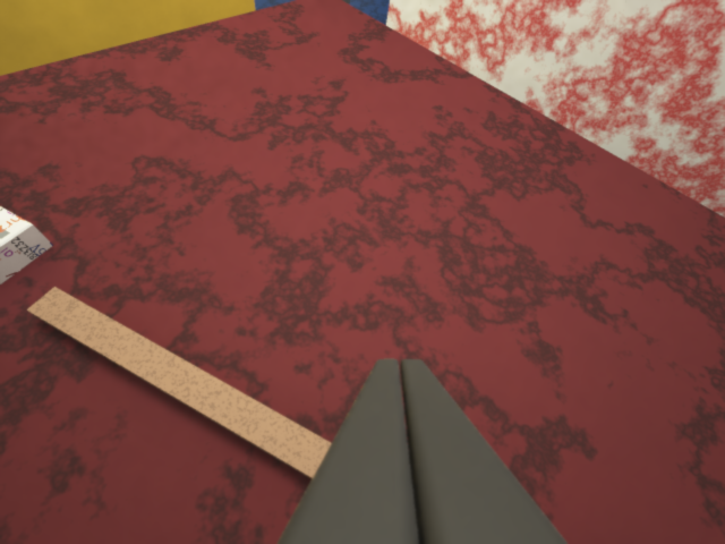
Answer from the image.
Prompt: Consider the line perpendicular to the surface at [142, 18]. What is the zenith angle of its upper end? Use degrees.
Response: Roughly 90 deg.

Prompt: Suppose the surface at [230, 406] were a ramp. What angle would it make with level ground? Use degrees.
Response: Roughly 0 deg.

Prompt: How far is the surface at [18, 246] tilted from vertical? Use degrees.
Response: Roughly 0 deg.

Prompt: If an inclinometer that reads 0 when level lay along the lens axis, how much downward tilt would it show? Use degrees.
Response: Roughly 56 deg.

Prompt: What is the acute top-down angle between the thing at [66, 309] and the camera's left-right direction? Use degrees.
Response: Roughly 26 deg.

